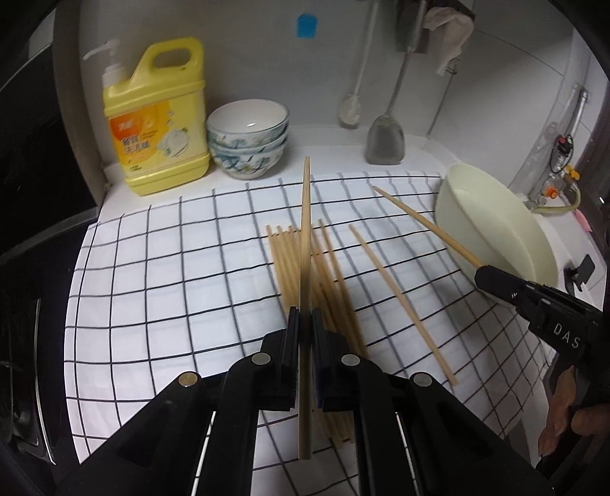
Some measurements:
the stacked floral bowls near <248, 141> depth estimate	263 mm
the spot at <443, 205> minus the checked cloth near <159, 274> depth	80 mm
the yellow detergent bottle near <152, 121> distance from lens	210 mm
the spot at <269, 188> depth from viewpoint	311 mm
the spot at <264, 114> depth (from camera)	296 mm
the spot at <175, 105> distance to camera	213 mm
